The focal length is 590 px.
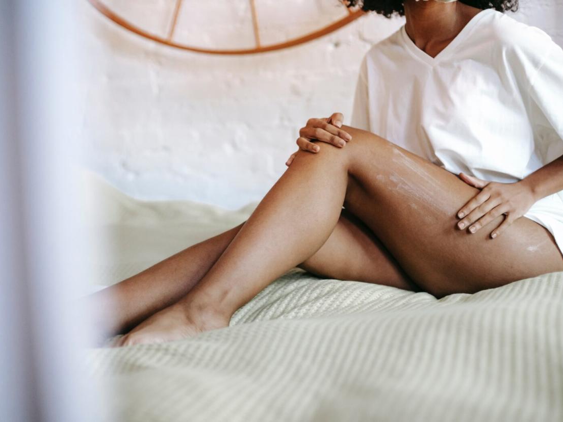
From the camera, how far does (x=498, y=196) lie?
2.62ft

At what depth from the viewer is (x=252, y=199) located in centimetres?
189

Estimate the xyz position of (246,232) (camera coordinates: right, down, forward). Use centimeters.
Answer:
(-4, 3, 74)

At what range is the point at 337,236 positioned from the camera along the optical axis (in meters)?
0.86

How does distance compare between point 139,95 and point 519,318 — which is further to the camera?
point 139,95

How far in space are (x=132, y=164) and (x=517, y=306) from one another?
164 centimetres

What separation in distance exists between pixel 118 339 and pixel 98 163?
4.71 feet

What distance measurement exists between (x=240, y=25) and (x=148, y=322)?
1349 millimetres

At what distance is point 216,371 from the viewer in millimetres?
472

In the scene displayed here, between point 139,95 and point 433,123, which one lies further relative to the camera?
point 139,95

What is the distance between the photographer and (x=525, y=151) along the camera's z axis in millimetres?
888

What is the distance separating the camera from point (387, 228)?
0.83 metres

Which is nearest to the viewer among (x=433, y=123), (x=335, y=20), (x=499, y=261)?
(x=499, y=261)

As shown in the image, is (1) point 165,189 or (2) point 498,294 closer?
(2) point 498,294

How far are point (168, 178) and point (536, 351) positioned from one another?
1633 millimetres

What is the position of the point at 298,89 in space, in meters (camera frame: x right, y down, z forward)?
(0.05, -0.37, 1.80)

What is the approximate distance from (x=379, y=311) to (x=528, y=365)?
0.79 ft

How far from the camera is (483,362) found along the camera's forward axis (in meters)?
0.44

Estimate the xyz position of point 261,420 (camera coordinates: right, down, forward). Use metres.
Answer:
(-0.01, 0.14, 0.40)

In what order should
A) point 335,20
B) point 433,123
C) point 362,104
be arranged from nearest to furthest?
point 433,123 < point 362,104 < point 335,20

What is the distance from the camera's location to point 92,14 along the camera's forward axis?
5.85 feet

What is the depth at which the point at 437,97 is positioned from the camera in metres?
0.94

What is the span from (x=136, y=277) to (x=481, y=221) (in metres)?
0.47
